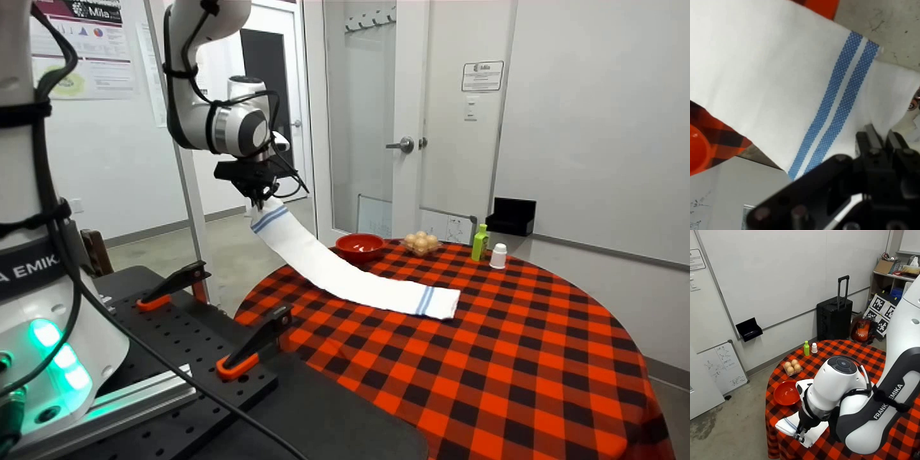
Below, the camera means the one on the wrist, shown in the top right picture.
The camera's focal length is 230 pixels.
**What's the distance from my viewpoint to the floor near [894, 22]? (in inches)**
47.4 inches

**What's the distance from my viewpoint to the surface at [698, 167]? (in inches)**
17.3 inches

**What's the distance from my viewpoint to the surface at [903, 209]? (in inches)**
3.0 inches

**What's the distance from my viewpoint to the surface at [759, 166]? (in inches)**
66.9 inches

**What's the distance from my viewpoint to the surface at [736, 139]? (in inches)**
18.1 inches

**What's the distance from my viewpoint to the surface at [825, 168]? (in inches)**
4.4 inches

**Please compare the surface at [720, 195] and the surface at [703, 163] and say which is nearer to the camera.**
the surface at [703, 163]

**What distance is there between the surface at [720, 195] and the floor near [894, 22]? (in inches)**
55.1 inches

